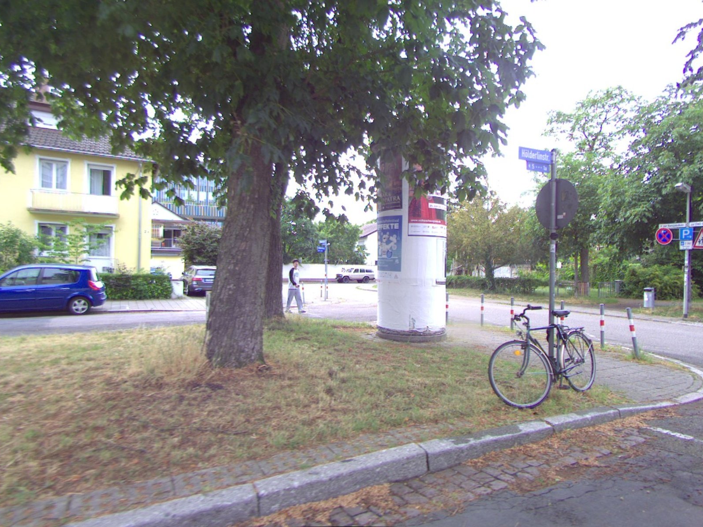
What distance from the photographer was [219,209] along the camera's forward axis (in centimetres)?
529

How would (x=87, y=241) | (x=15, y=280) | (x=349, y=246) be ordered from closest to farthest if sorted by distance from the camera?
(x=15, y=280)
(x=87, y=241)
(x=349, y=246)

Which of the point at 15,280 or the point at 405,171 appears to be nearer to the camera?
the point at 405,171

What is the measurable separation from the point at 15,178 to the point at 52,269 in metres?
9.15

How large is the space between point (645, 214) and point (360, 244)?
4125 cm

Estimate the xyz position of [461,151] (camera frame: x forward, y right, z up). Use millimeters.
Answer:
(5937, 1506, 1468)

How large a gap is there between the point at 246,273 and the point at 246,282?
10 centimetres

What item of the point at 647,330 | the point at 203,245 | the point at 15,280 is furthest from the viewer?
the point at 203,245

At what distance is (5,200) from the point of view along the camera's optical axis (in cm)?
1982

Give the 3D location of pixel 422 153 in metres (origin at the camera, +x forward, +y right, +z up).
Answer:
(5.96, 0.97, 1.46)

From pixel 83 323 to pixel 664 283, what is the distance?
27.9m

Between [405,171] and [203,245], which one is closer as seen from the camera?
[405,171]

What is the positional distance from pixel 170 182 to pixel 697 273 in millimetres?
29569

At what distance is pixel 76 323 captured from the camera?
30.2ft

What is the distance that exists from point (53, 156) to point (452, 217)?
21.6 m

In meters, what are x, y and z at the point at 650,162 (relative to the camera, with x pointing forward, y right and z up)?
(16.69, 11.46, 3.71)

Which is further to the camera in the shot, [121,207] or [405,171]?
[121,207]

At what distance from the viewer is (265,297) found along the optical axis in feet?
30.6

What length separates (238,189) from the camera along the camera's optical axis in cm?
523

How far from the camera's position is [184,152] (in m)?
5.59

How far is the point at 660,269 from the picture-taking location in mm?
25000

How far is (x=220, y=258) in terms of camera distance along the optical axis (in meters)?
5.07

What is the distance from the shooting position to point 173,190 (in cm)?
763
